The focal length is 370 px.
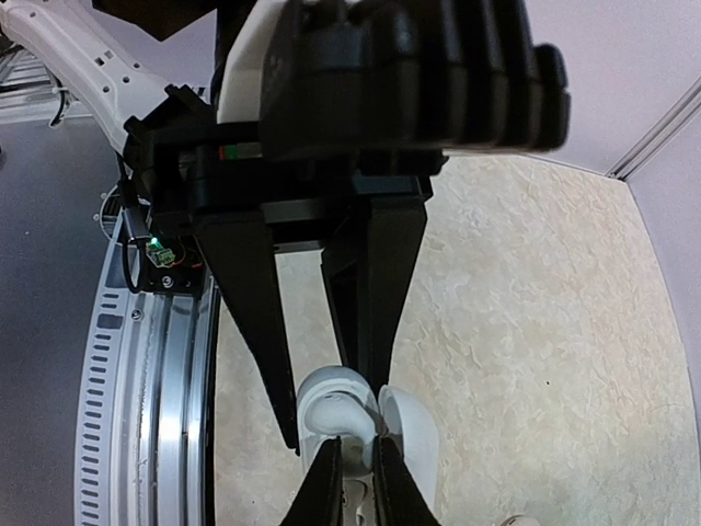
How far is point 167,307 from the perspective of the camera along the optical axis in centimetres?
33.9

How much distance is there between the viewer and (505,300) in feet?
1.370

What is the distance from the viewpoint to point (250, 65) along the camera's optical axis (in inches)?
2.91

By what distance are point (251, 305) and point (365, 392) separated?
1.61 inches

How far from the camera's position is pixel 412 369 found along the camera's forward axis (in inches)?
14.20

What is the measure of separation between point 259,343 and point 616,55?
0.615 meters

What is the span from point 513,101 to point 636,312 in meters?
0.606

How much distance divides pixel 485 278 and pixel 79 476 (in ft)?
1.596

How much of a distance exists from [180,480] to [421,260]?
339mm

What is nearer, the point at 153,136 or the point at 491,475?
the point at 153,136

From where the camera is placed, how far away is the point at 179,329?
1.088 feet

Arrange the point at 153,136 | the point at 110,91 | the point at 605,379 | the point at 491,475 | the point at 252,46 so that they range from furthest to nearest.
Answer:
the point at 605,379 → the point at 491,475 → the point at 110,91 → the point at 153,136 → the point at 252,46

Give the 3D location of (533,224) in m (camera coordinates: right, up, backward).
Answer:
(0.256, 0.053, -0.484)

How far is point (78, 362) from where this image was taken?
0.957ft

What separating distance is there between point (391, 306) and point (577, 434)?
1.321 ft

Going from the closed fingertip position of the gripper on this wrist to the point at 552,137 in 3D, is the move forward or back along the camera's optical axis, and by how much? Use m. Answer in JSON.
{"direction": "back", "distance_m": 0.056}

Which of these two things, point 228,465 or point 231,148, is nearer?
point 231,148

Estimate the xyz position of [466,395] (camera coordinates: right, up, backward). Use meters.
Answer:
(0.118, -0.138, -0.358)

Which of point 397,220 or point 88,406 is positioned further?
point 88,406

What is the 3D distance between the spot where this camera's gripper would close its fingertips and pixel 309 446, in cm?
1.4

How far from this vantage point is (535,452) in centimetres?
34.1

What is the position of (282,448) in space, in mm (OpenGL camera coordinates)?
(-63, -168, -303)

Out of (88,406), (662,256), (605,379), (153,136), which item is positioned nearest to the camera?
(153,136)

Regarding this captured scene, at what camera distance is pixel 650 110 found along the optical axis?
0.488 metres

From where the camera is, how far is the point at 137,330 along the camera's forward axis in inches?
12.63

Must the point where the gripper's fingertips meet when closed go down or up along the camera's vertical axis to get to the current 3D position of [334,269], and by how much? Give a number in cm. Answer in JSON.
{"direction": "up", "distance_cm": 5.0}

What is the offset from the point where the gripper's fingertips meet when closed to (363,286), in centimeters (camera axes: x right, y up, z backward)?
(0.2, 4.5, -2.1)
